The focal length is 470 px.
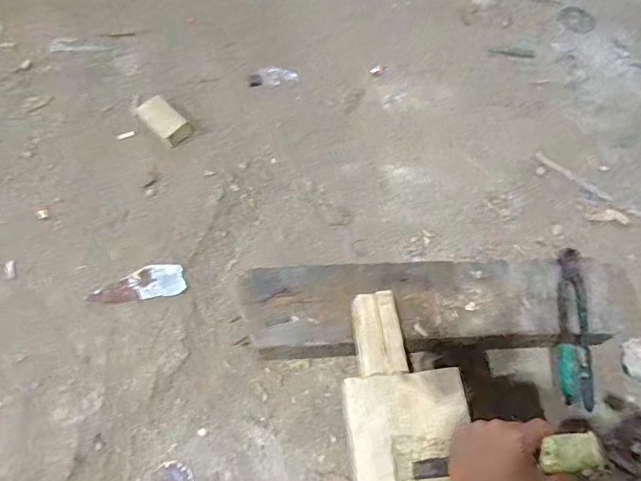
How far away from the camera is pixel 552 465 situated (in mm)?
435

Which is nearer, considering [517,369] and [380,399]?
[380,399]

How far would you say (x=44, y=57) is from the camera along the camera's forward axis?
3.077ft

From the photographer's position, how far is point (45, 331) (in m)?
0.679

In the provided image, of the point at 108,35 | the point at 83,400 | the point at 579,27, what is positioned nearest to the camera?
the point at 83,400

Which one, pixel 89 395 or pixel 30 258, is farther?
pixel 30 258

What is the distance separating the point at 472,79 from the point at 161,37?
645mm

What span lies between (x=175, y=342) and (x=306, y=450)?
238 mm

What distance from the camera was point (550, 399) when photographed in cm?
68.7

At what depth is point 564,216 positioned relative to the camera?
32.53 inches

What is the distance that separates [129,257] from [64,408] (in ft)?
0.748

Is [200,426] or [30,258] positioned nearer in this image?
[200,426]

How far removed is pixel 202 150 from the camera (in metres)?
0.843

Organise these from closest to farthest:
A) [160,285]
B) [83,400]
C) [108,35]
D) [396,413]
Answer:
[396,413]
[83,400]
[160,285]
[108,35]

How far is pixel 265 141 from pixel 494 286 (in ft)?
1.531

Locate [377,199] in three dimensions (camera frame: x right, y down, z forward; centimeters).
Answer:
(9.8, -7.0, 82.2)

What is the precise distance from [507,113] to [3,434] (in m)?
0.976

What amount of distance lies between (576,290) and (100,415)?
670mm

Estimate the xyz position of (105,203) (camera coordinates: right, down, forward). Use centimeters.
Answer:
(-35.1, -6.0, 77.6)

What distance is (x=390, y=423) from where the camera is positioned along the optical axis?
536 millimetres

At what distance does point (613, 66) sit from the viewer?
40.31 inches

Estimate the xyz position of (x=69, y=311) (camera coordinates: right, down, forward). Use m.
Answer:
(-0.368, 0.104, 0.694)

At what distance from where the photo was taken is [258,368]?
2.236 ft
